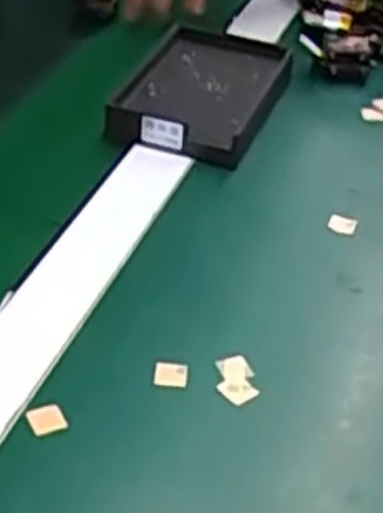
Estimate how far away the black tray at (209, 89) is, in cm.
65.7
